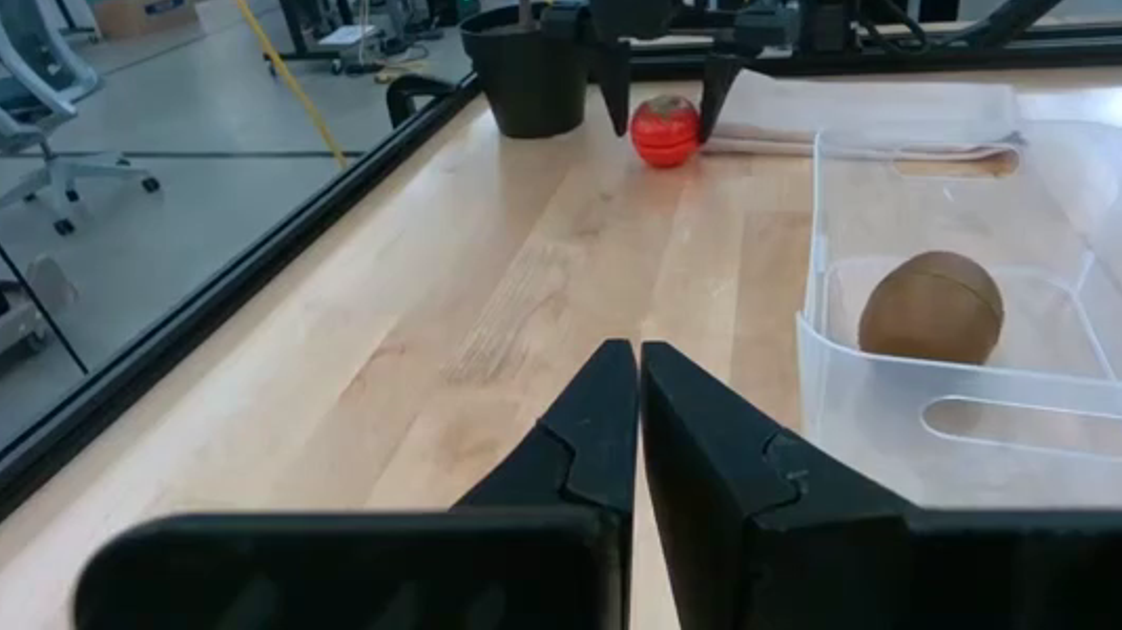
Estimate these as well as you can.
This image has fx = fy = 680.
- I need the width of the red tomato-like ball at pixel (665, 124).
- 5.0 centimeters
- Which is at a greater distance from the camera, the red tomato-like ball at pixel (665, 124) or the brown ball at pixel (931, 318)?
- The red tomato-like ball
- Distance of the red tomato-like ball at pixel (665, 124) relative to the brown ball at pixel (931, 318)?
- 27.4 centimeters
